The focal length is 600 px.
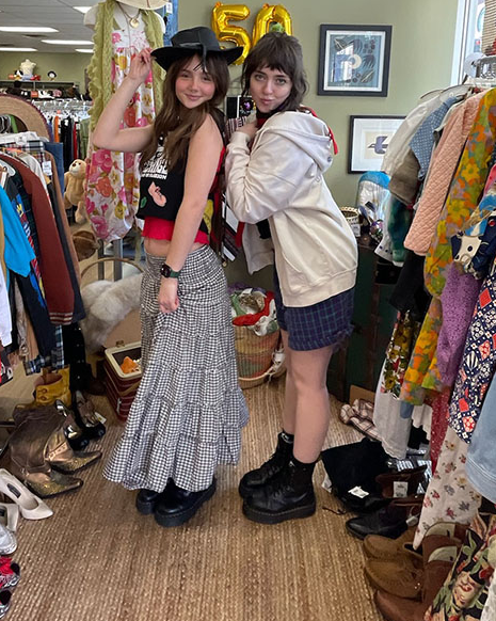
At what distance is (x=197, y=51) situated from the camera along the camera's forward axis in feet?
5.29

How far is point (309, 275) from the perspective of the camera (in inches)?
69.0

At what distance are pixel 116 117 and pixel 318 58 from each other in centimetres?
150

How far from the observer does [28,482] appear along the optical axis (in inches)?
85.6

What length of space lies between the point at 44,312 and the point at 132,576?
83cm

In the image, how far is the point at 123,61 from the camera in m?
2.57

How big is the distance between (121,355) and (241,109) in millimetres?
1217

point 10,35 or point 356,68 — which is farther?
point 10,35

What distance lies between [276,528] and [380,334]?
3.18 ft

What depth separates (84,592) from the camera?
1.75m

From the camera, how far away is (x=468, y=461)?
1.18m

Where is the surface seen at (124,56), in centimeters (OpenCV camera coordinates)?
(-55, -114, 257)

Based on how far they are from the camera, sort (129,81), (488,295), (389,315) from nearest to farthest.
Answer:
(488,295)
(129,81)
(389,315)

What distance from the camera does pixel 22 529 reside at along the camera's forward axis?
1.99 m

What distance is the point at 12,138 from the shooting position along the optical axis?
6.80ft

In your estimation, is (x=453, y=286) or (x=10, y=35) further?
(x=10, y=35)

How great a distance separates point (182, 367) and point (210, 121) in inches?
29.9

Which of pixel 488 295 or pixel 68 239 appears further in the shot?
pixel 68 239

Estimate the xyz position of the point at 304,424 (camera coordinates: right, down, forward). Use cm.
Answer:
(18, 36, 197)

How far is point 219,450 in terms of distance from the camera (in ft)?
6.79

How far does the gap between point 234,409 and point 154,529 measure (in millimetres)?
468

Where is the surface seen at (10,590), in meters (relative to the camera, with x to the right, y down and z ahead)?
(-0.68, 0.79, 1.73)

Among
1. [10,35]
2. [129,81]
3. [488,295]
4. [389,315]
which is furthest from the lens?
[10,35]
